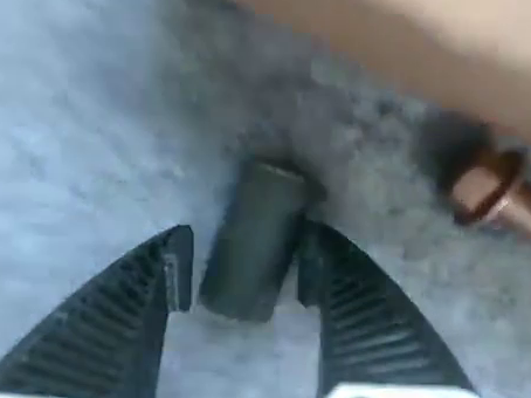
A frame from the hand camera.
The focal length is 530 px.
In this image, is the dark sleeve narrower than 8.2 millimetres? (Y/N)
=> N
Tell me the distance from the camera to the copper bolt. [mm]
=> about 118 millimetres
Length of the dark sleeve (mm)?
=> about 38 millimetres
